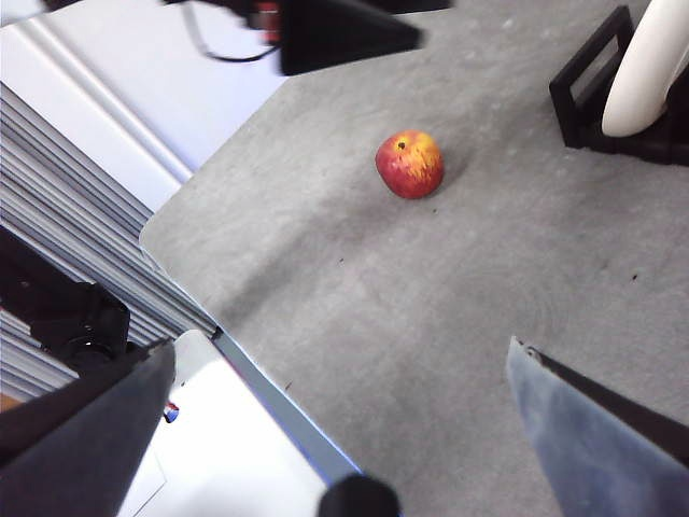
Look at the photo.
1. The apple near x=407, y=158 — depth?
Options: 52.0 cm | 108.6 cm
52.0 cm
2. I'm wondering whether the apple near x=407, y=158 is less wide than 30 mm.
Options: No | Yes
No
